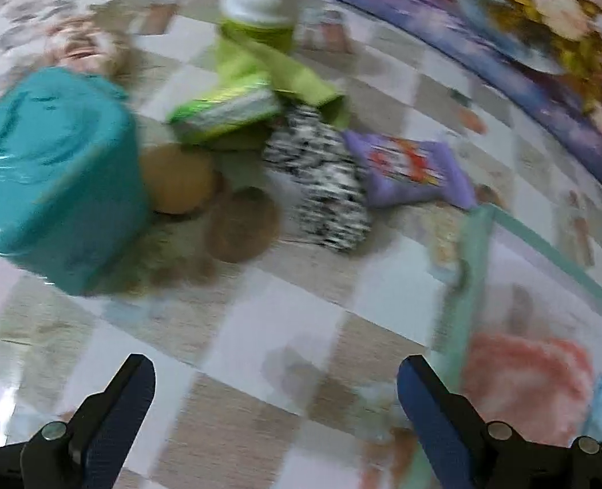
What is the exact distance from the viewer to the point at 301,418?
172 mm

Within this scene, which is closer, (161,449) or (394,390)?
(161,449)

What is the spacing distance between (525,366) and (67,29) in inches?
16.05

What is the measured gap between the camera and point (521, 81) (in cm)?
34.2

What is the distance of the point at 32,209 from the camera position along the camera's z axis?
0.312 ft

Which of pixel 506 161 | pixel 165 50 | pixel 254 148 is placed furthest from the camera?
pixel 506 161

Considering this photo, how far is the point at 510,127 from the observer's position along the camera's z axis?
12.95 inches

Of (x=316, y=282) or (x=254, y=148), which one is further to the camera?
(x=254, y=148)

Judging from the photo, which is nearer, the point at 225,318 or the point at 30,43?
the point at 225,318

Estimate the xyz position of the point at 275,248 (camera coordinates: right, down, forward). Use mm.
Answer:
(-15, 2, 206)

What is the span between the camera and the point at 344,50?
30.4 centimetres

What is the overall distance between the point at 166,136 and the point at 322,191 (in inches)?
4.64

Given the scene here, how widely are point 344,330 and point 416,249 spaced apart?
79 mm

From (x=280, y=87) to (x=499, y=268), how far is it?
0.668 ft

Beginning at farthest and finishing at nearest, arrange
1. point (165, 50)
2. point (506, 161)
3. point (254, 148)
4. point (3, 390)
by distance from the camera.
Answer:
1. point (506, 161)
2. point (165, 50)
3. point (254, 148)
4. point (3, 390)

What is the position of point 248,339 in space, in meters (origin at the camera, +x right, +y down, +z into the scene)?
(-0.028, 0.051, 0.182)

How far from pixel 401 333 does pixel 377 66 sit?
0.818 feet

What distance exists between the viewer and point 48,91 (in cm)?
11.2

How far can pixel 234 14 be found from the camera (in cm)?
20.0

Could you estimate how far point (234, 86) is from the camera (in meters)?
0.18

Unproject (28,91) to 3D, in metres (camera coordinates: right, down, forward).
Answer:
(-0.117, -0.070, 0.109)

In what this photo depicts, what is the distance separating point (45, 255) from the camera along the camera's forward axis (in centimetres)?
11.2

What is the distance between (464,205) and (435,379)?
0.18 meters
